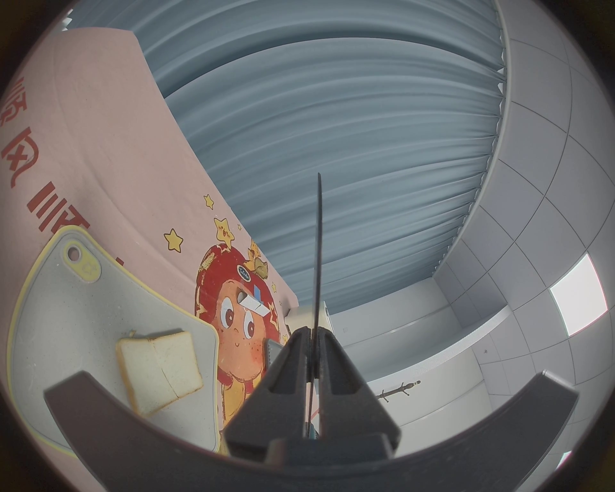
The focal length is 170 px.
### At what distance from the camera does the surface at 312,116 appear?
Approximately 70.3cm.

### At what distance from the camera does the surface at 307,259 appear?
Approximately 153.2cm.

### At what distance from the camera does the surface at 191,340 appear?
Approximately 16.9cm.

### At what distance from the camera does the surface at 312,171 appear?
Approximately 92.8cm.

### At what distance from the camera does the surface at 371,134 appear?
Approximately 81.1cm.

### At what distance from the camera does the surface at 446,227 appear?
Approximately 161.1cm.

